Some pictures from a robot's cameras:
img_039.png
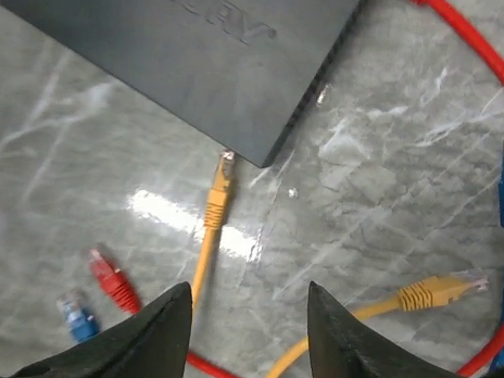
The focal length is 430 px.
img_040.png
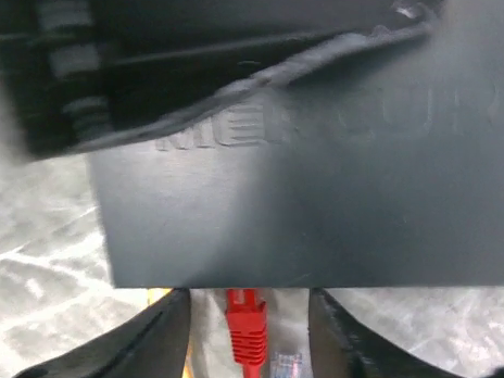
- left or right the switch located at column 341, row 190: right
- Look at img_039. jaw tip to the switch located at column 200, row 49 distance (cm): 11.9
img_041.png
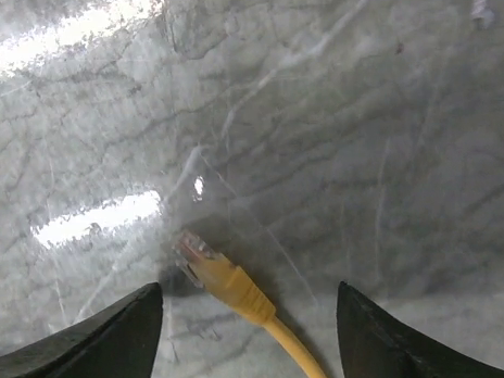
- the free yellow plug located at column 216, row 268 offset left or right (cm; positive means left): 1.0
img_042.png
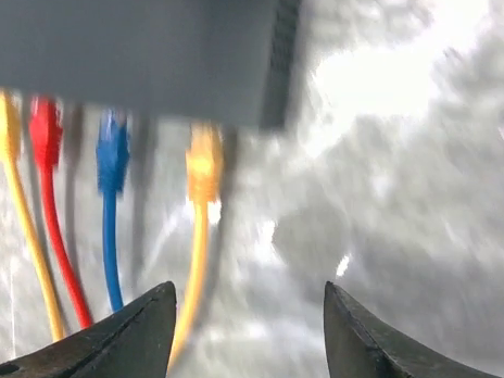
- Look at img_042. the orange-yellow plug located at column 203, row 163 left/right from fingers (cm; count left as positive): 1.8
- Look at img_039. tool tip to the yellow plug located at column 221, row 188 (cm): 8.6
